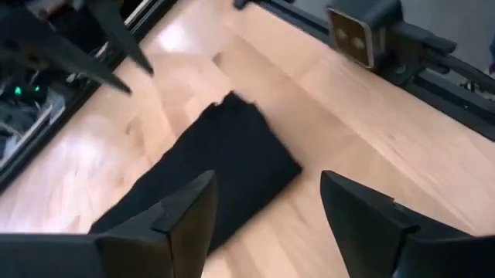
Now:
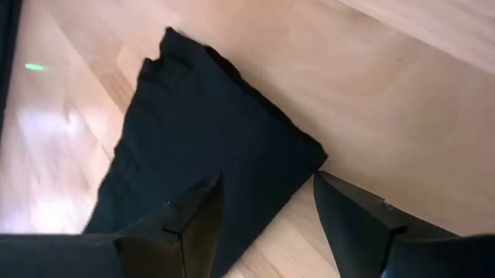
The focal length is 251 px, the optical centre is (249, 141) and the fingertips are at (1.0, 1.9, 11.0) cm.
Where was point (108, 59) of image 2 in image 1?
[179, 102]
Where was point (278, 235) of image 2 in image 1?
[257, 230]
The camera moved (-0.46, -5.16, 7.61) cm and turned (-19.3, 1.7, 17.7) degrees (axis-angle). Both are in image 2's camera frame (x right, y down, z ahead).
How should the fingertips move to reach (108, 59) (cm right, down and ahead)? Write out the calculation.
Same point in image 1: (179, 102)
Lens distortion: small
Without the rotation = (179, 102) rotated by (19.3, -1.7, -17.7) degrees = (140, 36)
Parallax in x = 140 - 108 = 32 px
Pixels from centre = 140 - 249 = -109 px
Depth = (focal length * move right - pixels from centre * move ahead) / parallax = (251 * (-0.46) - (-109) * 7.61) / 32 = (-115.46 - (-829.49)) / 32 = 714.03 / 32 = 22.3 cm
Right of the camera ~ -12.7 cm
Down from the camera ~ -7.4 cm
From the fingertips = (right, down, depth) - fingertips = (-12.7, -7.4, 22.3) - (1.0, 1.9, 11.0) = (-13.7, -9.3, 11.3) cm
Between the fingers? no
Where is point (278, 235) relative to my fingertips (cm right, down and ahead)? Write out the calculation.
Same point in image 1: (257, 230)
Lens distortion: small
Without the rotation = (257, 230) rotated by (19.3, -1.7, -17.7) degrees = (262, 138)
Parallax in y = 138 - 235 = -97 px
Pixels from centre = 138 - 141 = -3 px
Depth = (focal length * move down - pixels from centre * move ahead) / parallax = (251 * (-5.16) - (-3) * 7.61) / (-97) = (-1295.16 - (-22.83)) / (-97) = -1272.33 / (-97) = 13.1 cm
Right of the camera = (x - centre x) * depth / focal length = (278 - 249) * 13.1 / 251 = 1.5 cm
Down from the camera = (y - centre y) * depth / focal length = (235 - 141) * 13.1 / 251 = 4.9 cm
From the fingertips = (right, down, depth) - fingertips = (1.5, 4.9, 13.1) - (1.0, 1.9, 11.0) = (0.5, 3.0, 2.1) cm
Between the fingers? no
